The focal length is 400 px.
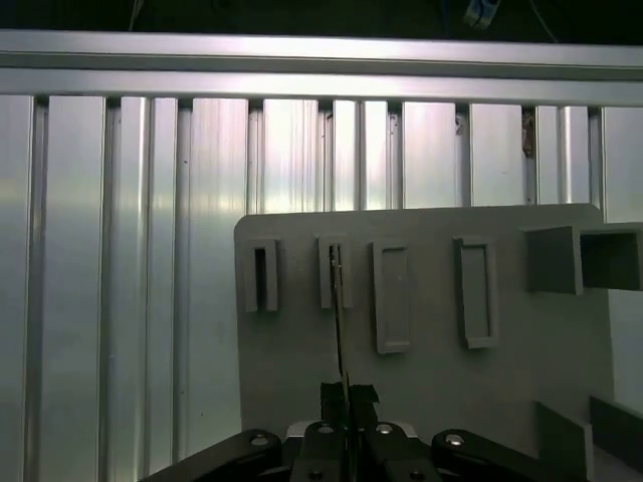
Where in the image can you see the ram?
(341,332)

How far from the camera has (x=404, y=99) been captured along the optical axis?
0.231 m

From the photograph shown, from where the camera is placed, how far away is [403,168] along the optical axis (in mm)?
227

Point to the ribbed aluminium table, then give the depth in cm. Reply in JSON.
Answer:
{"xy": [122, 252], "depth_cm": 22.1}

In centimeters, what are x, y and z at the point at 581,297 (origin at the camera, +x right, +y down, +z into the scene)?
(14.7, 2.9, 22.2)

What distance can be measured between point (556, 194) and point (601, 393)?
11.4 cm

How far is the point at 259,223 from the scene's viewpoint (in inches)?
8.50

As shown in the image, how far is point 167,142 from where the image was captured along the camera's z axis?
22.4 centimetres

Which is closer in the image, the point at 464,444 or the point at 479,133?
the point at 464,444

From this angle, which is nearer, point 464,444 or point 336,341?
point 464,444

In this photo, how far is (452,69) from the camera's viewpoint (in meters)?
0.232

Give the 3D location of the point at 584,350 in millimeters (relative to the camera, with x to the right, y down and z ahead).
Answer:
(148, 58, 220)

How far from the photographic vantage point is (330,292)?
20.8 cm

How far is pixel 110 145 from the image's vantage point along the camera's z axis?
22.5cm

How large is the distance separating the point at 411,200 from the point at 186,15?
109.8 centimetres

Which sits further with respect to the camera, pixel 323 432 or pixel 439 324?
pixel 439 324

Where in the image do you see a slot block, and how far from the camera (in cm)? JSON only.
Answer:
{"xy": [327, 291], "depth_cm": 20.8}

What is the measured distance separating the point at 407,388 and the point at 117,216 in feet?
0.610

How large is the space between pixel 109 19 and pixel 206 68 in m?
1.088

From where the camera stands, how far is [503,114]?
231mm

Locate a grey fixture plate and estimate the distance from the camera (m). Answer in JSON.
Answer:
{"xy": [422, 393], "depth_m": 0.214}
